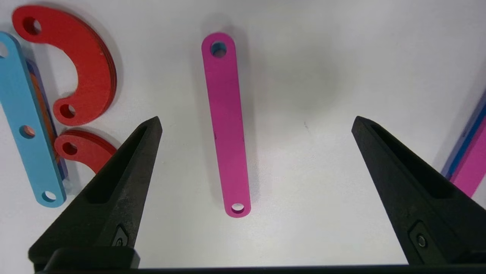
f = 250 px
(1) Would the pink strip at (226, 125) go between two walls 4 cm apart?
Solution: yes
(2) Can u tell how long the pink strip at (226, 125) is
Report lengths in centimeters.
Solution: I'd guess 13.1 cm.
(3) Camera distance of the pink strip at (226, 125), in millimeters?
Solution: The camera is 160 mm from the pink strip at (226, 125).
